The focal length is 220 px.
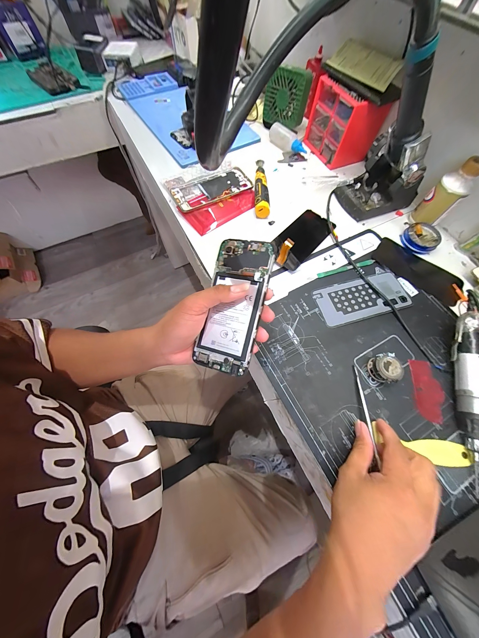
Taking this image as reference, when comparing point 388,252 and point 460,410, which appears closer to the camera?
point 460,410

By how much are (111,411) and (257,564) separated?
1.275ft

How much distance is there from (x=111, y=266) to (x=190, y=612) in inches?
54.42

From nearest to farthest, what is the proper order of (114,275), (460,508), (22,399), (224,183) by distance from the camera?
(22,399), (460,508), (224,183), (114,275)

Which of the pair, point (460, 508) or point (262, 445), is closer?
point (460, 508)

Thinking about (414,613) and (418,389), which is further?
(418,389)

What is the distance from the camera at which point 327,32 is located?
46.8 cm

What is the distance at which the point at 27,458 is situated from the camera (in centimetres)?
18.7

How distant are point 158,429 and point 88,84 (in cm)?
86.4

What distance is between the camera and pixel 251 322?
251mm

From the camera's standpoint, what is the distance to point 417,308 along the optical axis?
368 mm

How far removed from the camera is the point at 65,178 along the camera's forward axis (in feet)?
3.17

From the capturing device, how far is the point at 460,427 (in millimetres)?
288

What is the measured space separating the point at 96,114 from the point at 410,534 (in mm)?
956

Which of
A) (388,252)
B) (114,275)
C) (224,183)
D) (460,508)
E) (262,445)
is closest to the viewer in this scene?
(460,508)

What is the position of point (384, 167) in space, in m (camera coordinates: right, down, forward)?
(0.302, -0.315, 0.454)

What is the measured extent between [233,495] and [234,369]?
347 mm

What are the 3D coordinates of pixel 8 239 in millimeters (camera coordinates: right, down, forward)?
(-1119, -385, 1057)

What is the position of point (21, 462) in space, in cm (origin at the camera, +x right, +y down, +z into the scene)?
(-18.2, 12.0, 18.2)

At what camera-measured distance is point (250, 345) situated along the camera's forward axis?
9.86 inches

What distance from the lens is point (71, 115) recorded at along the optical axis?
534mm

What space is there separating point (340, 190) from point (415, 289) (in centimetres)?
25.4

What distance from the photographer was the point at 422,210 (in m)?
0.42
